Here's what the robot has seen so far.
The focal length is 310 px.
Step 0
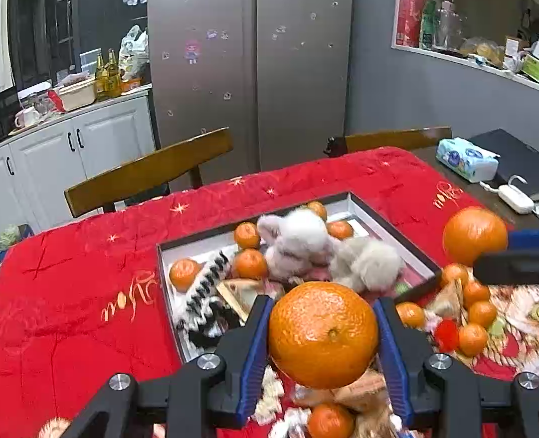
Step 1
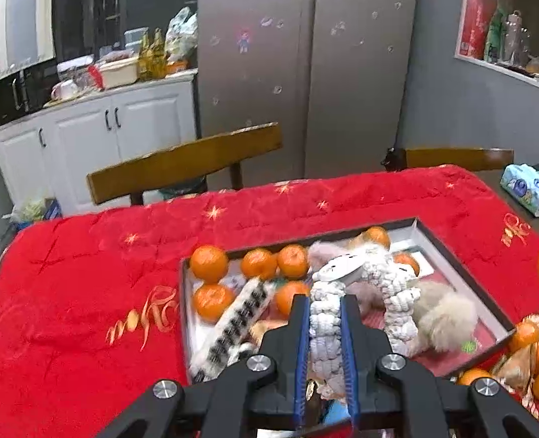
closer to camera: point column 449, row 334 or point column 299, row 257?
point column 449, row 334

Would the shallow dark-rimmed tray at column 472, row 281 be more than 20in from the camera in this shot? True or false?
False

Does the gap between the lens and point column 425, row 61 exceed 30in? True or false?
True

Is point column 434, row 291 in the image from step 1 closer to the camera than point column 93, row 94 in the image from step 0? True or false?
True

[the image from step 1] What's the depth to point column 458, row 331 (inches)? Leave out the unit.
8.7

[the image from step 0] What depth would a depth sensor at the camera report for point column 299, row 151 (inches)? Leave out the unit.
58.3

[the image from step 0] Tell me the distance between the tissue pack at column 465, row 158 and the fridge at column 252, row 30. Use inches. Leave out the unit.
38.1

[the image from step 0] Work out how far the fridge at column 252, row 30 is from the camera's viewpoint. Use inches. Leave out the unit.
42.9

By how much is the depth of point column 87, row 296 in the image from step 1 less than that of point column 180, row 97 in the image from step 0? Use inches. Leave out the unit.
32.1

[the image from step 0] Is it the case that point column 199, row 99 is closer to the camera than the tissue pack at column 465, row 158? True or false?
False

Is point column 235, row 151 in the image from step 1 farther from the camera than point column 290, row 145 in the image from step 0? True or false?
False

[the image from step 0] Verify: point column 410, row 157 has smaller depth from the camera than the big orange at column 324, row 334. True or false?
False

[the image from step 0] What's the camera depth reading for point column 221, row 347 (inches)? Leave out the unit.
3.6

